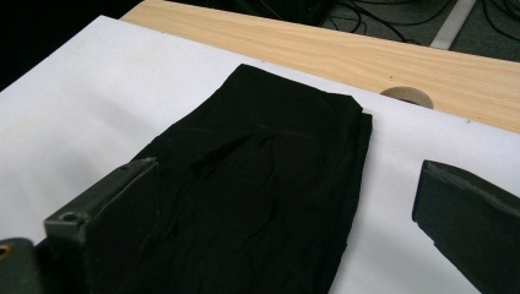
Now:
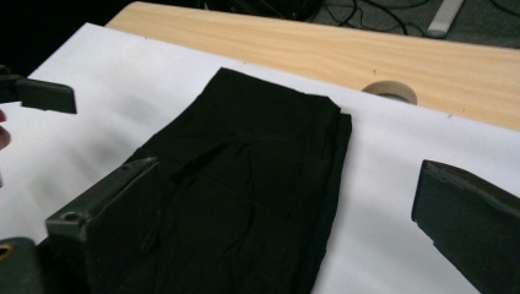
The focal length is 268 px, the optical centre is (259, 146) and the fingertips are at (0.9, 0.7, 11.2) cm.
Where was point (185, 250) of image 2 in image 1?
[204, 239]
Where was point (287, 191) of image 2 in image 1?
[310, 184]
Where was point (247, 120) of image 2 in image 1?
[268, 115]
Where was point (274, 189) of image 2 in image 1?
[297, 181]
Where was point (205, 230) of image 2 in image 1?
[225, 220]
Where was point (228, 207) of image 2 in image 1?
[250, 198]
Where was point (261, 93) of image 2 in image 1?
[283, 90]
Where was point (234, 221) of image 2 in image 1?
[256, 211]
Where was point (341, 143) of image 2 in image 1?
[363, 142]
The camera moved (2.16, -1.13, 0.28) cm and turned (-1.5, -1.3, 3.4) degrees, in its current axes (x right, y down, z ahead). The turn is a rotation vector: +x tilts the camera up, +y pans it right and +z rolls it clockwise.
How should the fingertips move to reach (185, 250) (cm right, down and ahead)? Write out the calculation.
Same point in image 1: (204, 239)
Lens distortion: small
Corrected for the turn = (204, 239) rotated by (1.5, 1.3, -3.4) degrees = (216, 234)
Shift in x = 216 - 185 = 31 px
Pixels from centre = 216 - 259 = -43 px
Depth = (focal length × move right - pixels from centre × move ahead) / shift = (268 × 2.16 - (-43) × 0.28) / 31 = (578.88 - (-12.04)) / 31 = 590.92 / 31 = 19.1 cm
Right of the camera = (x - centre x) × depth / focal length = (185 - 259) × 19.1 / 268 = -5.3 cm
Down from the camera = (y - centre y) × depth / focal length = (250 - 146) × 19.1 / 268 = 7.4 cm
From the fingertips = (right, down, depth) - fingertips = (-5.3, 7.4, 19.1) - (0.9, 0.7, 11.2) = (-6.2, 6.7, 7.9) cm
Is that point where the fingertips would close? no
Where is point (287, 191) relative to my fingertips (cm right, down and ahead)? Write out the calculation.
Same point in image 1: (310, 184)
Lens distortion: small
Corrected for the turn = (310, 184) rotated by (1.5, 1.3, -3.4) degrees = (318, 174)
Shift in x = 318 - 287 = 31 px
Pixels from centre = 318 - 259 = 59 px
Depth = (focal length × move right - pixels from centre × move ahead) / shift = (268 × 2.16 - 59 × 0.28) / 31 = (578.88 - 16.52) / 31 = 562.36 / 31 = 18.1 cm
Right of the camera = (x - centre x) × depth / focal length = (287 - 259) × 18.1 / 268 = 1.9 cm
Down from the camera = (y - centre y) × depth / focal length = (191 - 146) × 18.1 / 268 = 3.0 cm
From the fingertips = (right, down, depth) - fingertips = (1.9, 3.0, 18.1) - (0.9, 0.7, 11.2) = (1.0, 2.3, 6.9) cm
Is that point where the fingertips would close? no
